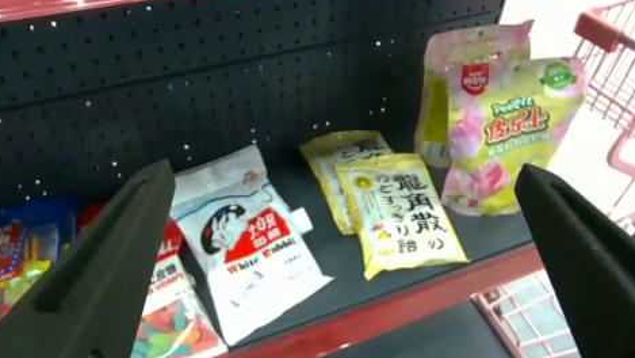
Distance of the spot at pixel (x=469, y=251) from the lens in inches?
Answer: 22.1 inches
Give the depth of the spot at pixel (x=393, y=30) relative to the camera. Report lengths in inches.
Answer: 25.2 inches
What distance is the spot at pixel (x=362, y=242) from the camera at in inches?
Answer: 21.7 inches
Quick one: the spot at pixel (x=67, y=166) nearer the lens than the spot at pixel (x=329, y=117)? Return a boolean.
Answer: true
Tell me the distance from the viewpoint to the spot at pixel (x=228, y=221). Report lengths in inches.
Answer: 20.8 inches
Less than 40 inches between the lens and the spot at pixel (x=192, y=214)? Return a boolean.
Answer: true
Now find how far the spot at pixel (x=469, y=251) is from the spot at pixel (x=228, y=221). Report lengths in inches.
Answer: 12.0 inches
